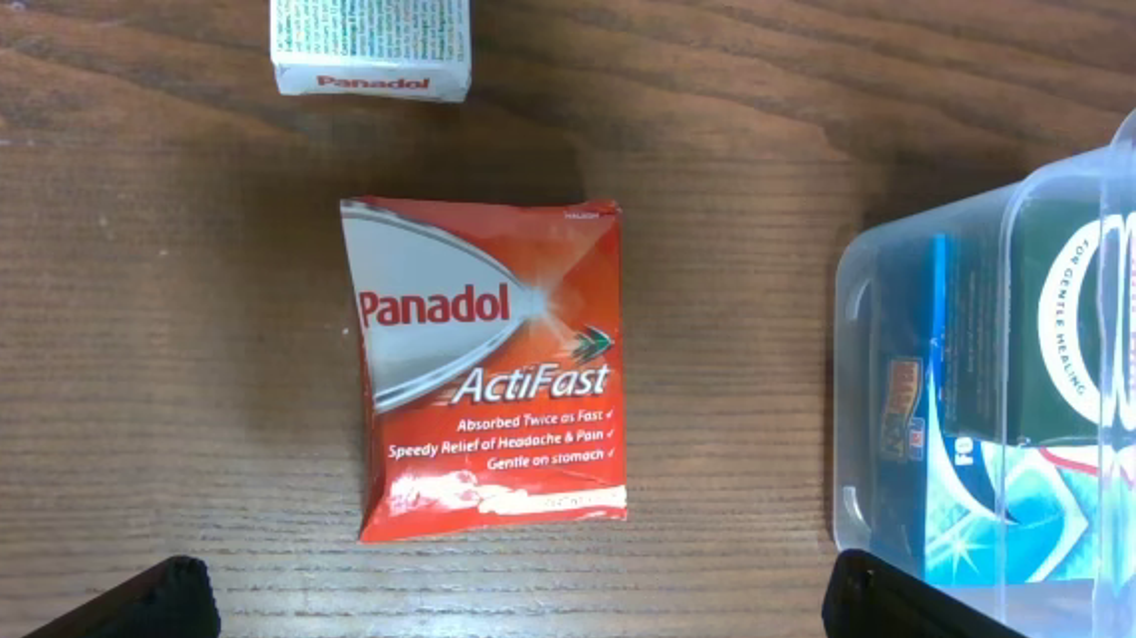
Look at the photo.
Query: Is the red packet narrow enough relative to a 11 cm gripper opening?
Result: Yes.
Query: Look at the red packet: is the dark green Zam-Buk box at pixel (1053, 324) to its left or its right in the photo?
Result: Right.
